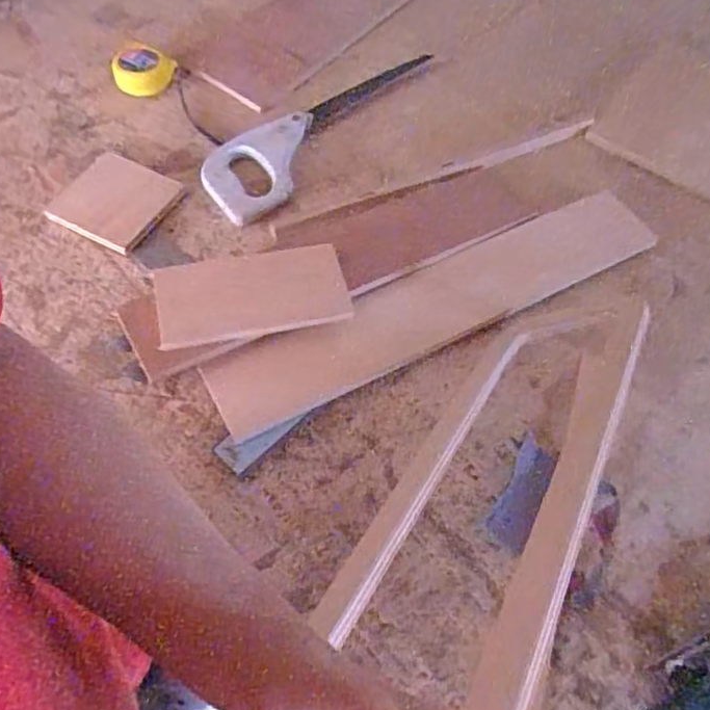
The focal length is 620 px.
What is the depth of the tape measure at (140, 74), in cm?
76.7
